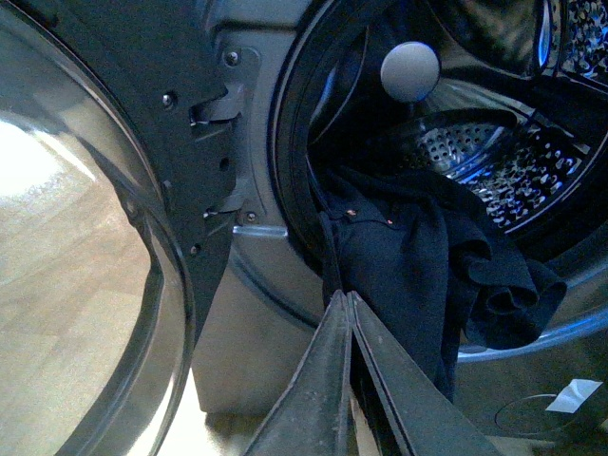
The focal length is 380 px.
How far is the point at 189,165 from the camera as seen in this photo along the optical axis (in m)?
0.27

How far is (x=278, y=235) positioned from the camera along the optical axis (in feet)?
1.28

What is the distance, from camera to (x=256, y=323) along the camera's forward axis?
46.3 cm

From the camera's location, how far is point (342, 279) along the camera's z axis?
0.36 meters

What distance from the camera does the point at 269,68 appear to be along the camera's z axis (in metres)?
0.30

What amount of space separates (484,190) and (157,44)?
65.2cm

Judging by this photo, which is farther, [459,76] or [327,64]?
[459,76]

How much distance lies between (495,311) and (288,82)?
29.5 cm

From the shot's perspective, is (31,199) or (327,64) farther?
(327,64)

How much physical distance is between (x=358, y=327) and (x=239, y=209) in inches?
11.85

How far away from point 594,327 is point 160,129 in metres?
0.51

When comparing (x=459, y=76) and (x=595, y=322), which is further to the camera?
(x=459, y=76)

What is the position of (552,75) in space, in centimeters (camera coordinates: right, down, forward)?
(43.3, -27.5, 65.3)

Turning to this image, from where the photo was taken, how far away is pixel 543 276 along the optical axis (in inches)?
15.18

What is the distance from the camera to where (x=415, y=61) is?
67.0cm

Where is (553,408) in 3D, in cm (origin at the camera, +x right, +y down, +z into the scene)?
(35.5, 25.0, 53.4)

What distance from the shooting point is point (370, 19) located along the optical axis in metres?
0.28

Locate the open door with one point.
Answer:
[105, 218]
